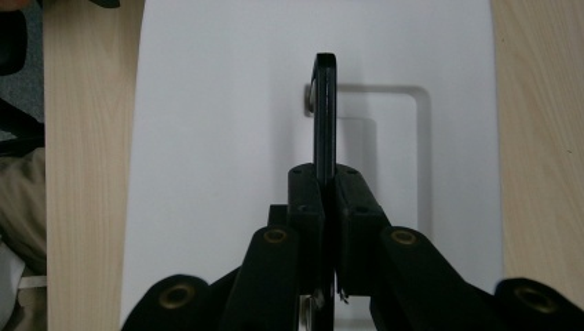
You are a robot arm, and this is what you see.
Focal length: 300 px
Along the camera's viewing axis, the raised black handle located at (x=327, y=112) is 9.4 cm out.
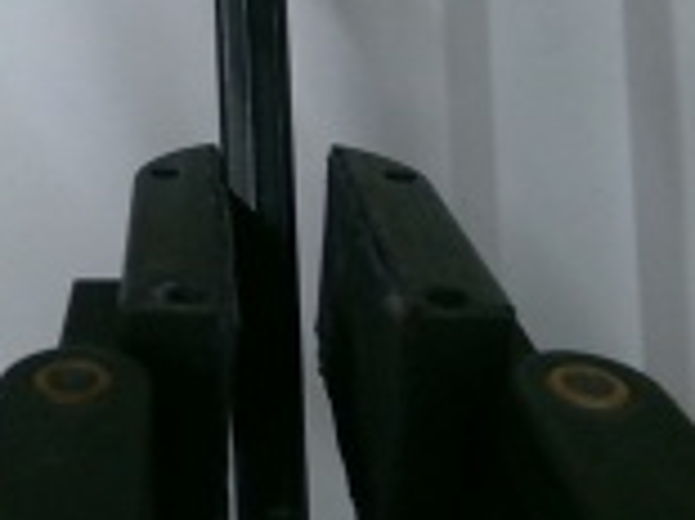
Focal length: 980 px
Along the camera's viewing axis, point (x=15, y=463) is 6.2 cm out.
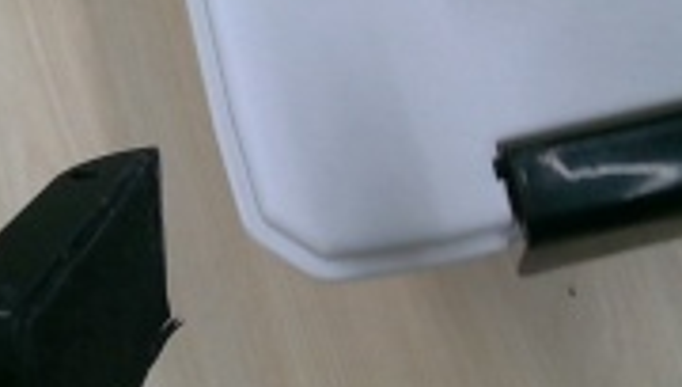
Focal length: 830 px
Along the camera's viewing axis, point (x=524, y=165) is 16.3 cm out.
